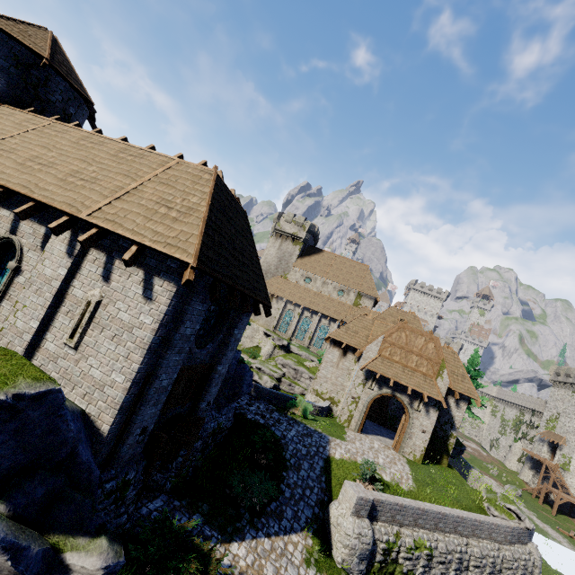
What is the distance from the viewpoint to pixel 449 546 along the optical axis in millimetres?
14289

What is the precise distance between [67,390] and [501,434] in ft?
305

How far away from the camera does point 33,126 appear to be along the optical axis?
423 inches

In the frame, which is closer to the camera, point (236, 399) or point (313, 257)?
point (236, 399)

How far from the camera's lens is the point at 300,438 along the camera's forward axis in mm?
16547

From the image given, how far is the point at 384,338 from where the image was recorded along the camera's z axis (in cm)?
2283

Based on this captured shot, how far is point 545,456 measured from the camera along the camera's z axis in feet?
171

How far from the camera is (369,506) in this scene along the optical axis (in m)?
12.5

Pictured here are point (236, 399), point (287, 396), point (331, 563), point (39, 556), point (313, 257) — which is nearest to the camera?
point (39, 556)

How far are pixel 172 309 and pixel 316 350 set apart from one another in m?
38.5

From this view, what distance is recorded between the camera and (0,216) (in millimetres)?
8602

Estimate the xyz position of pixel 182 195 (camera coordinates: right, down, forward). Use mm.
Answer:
(-2995, -2635, 8227)

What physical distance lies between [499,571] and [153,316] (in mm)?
22687

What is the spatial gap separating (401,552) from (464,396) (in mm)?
14451

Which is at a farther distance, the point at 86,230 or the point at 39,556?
the point at 86,230

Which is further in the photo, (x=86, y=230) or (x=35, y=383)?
(x=86, y=230)

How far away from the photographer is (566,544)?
107ft

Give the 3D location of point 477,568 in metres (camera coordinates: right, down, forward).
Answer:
(9.87, 14.58, 14.93)

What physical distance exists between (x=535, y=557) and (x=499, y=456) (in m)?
66.7

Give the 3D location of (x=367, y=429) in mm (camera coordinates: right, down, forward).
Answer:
(6796, 11959, 24297)

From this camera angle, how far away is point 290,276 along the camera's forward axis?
50.4 meters

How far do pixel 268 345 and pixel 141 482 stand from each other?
32.3 meters

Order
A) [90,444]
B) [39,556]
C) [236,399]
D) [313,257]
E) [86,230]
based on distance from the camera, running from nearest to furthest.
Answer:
[39,556] → [90,444] → [86,230] → [236,399] → [313,257]
